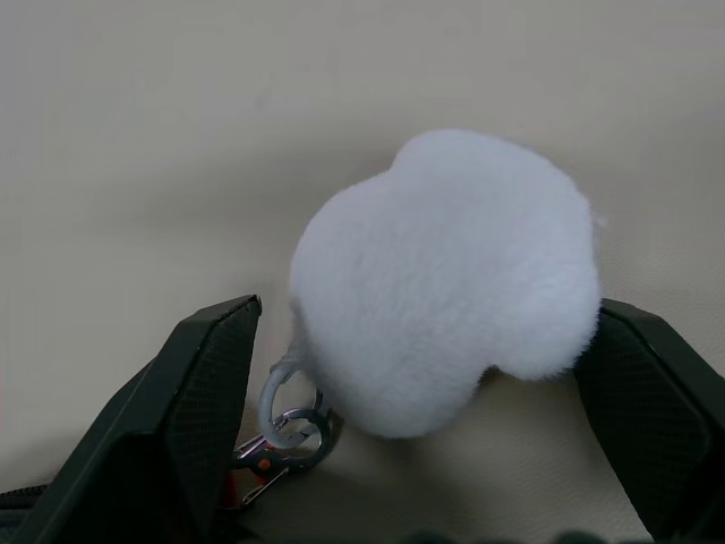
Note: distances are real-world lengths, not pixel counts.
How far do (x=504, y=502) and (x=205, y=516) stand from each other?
0.205 feet

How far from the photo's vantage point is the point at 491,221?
0.08m

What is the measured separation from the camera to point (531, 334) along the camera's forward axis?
0.08 meters

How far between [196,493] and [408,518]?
5.2cm

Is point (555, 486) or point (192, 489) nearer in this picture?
point (192, 489)

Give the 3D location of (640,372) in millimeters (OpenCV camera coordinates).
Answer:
(45, 16, 70)

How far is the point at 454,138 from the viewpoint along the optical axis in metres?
0.10

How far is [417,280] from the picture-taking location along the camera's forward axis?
0.269 feet

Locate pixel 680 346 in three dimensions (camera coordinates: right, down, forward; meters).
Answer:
(0.051, 0.012, 0.069)

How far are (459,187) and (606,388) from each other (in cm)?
4.6

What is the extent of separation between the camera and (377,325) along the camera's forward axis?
0.275 ft

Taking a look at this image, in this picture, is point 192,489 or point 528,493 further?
point 528,493

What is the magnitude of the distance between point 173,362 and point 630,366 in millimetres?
73

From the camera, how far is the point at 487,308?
0.08 meters

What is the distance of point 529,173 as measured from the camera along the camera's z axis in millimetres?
90

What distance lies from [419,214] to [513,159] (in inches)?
0.99

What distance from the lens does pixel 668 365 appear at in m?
0.07

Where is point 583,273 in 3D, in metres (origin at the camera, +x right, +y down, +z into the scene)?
(0.041, 0.000, 0.081)

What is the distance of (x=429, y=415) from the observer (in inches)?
3.45

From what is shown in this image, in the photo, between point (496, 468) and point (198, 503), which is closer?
point (198, 503)

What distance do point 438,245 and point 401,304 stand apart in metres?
0.01
